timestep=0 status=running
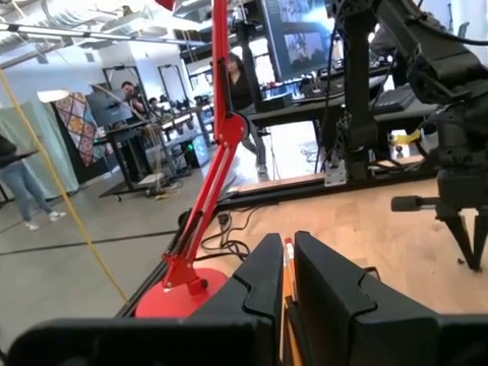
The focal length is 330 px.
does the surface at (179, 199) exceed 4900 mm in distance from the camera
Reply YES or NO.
NO
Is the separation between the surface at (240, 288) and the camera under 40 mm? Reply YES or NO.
NO
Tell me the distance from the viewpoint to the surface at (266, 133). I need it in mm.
The depth is 1453 mm.
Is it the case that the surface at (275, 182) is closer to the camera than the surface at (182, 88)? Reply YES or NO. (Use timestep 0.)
YES
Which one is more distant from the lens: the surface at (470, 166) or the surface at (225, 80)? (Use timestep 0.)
The surface at (225, 80) is further.
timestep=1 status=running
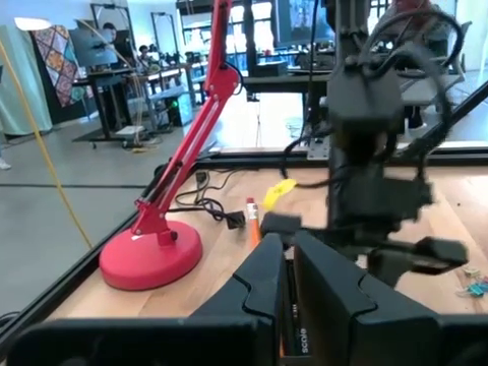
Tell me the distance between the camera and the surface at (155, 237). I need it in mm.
Roughly 497 mm from the viewpoint.
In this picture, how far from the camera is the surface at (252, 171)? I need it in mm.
786 mm, roughly.
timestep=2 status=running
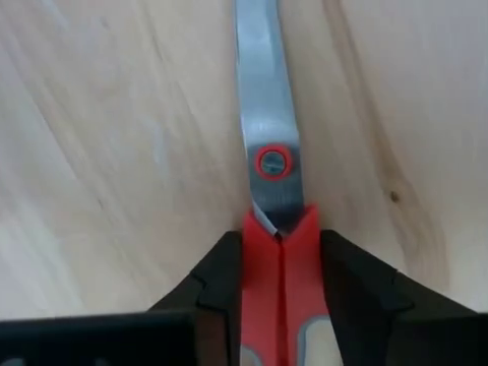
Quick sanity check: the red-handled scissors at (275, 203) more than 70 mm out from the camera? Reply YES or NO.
YES
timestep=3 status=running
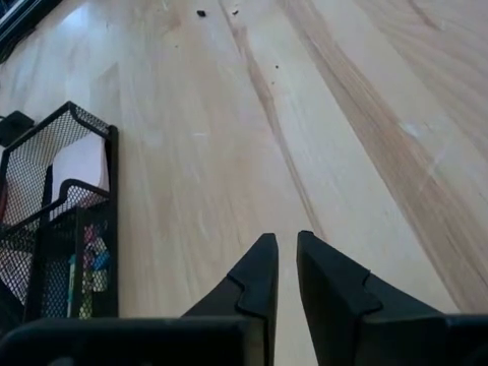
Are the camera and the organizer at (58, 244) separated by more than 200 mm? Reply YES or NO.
YES
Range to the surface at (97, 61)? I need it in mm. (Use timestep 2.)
Looks like 88 mm.
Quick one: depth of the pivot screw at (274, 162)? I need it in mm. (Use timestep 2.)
It's roughly 87 mm from the lens.
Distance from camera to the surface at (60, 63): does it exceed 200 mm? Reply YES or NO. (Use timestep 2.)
NO
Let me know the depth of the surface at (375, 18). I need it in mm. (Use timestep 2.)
It's about 77 mm away.
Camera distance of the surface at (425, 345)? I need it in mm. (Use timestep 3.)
It's roughly 37 mm from the lens.
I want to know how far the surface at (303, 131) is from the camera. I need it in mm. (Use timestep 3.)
The surface at (303, 131) sits about 222 mm away.
